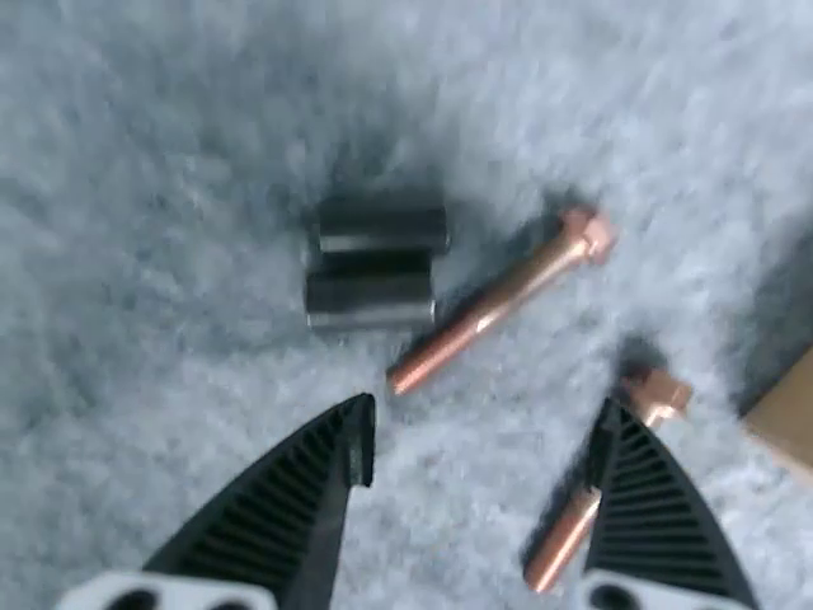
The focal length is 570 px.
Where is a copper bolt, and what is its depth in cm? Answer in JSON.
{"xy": [586, 238], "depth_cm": 15.5}
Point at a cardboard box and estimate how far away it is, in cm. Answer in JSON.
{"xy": [780, 420], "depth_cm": 15.8}
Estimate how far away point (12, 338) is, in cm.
16.4
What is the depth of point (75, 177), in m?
0.163
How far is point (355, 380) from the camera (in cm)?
16.7
